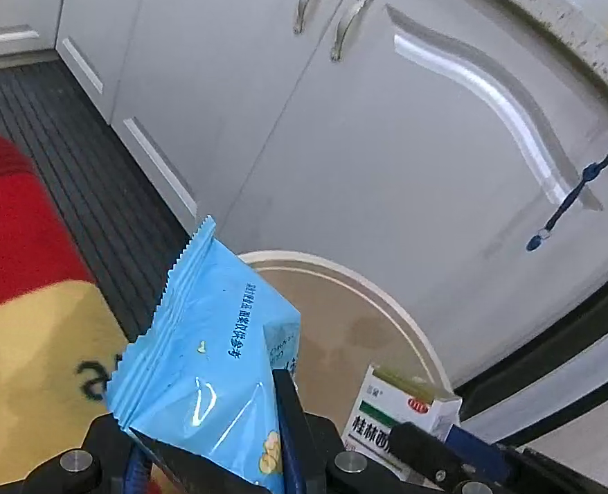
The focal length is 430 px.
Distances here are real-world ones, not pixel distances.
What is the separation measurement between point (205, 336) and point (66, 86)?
127.5 cm

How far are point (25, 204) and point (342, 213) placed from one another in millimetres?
440

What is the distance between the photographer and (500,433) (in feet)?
1.23

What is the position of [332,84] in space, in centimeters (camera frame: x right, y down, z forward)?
(4.4, -21.1, 53.1)

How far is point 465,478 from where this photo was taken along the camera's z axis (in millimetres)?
147

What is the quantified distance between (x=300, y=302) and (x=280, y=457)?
0.30m

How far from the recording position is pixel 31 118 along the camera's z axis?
924 mm

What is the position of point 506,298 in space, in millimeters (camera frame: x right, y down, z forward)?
(238, 54, 453)

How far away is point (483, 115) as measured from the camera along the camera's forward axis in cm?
41.7

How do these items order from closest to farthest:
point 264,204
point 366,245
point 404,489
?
1. point 404,489
2. point 366,245
3. point 264,204

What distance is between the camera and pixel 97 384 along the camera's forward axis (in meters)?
0.15

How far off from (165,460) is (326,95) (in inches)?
20.79

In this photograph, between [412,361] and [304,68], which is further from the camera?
[304,68]

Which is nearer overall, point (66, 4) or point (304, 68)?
point (304, 68)

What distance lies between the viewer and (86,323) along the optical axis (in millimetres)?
168

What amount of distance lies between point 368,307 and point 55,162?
0.84 meters

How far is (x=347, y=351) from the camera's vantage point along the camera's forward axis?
1.363 feet

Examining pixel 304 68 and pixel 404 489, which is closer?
pixel 404 489

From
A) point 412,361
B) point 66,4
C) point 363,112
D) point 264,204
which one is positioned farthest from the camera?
point 66,4

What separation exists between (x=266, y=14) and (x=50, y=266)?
52.7 cm

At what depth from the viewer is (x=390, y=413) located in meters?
0.20

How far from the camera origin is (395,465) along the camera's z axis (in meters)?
0.19

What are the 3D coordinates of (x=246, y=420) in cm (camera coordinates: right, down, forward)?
(-1.2, 3.9, 9.1)
